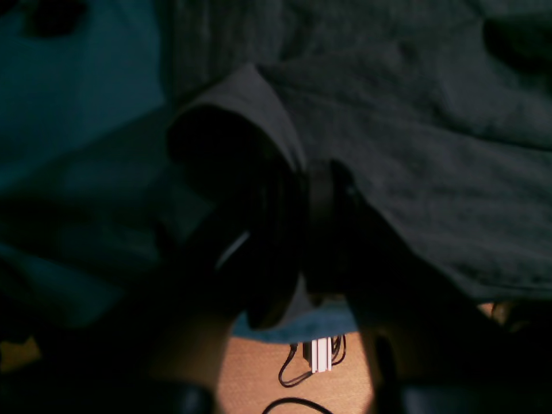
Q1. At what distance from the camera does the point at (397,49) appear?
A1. approximately 6.1 in

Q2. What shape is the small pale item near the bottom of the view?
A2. Roughly rectangular

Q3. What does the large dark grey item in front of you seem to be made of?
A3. Fabric

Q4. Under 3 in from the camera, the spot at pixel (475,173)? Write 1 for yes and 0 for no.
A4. 0

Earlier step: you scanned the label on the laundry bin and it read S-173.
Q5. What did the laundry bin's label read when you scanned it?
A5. S-173

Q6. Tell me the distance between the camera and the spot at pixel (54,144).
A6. approximately 6.2 in

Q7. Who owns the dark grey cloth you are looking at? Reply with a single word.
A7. Unknown

